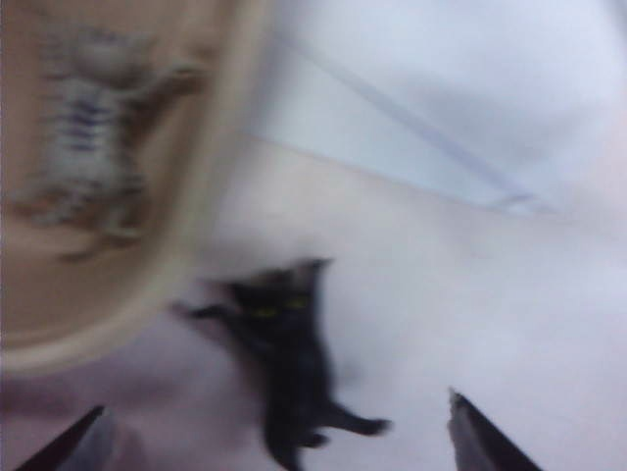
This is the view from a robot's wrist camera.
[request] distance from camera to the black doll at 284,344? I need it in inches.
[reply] About 5.0in.
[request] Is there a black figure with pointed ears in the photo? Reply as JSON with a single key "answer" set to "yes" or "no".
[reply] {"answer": "yes"}
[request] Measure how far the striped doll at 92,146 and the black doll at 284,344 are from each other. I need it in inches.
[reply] About 2.9in.
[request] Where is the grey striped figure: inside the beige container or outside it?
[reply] Inside the beige container
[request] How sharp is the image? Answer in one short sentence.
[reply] The image is blurry and out of focus.
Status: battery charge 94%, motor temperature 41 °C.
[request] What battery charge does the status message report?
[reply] 94%
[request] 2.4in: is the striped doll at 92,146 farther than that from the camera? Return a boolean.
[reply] True
